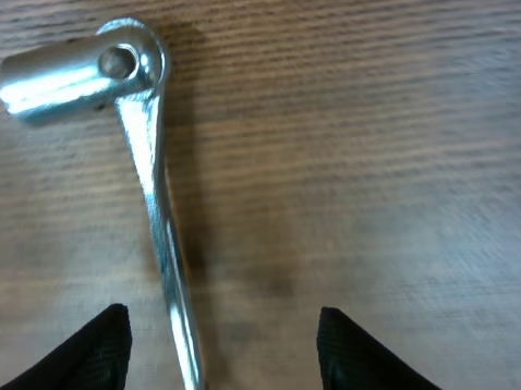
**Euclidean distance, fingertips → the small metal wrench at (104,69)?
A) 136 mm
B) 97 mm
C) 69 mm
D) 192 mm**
C

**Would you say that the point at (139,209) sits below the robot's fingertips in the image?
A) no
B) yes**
A

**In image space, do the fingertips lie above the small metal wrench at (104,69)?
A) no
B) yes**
A

